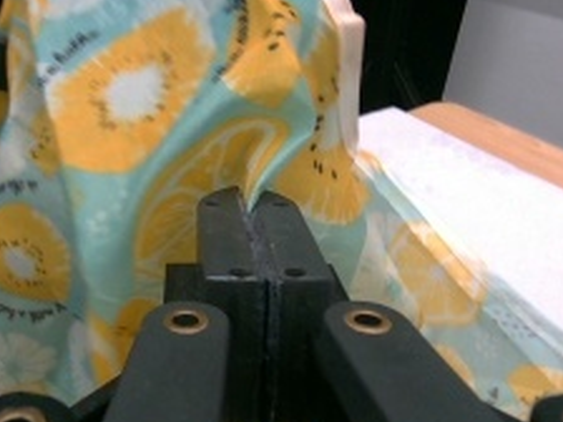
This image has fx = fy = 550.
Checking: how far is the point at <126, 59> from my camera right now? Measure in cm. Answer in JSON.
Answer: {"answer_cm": 14.3}
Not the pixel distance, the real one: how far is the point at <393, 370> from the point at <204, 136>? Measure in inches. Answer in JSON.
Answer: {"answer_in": 3.0}
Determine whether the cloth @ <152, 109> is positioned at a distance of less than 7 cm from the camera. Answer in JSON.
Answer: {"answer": false}
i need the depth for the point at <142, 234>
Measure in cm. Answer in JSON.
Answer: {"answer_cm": 12.9}
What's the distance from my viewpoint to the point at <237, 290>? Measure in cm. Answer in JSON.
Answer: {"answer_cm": 8.1}
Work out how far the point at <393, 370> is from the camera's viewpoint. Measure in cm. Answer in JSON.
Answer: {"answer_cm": 6.4}
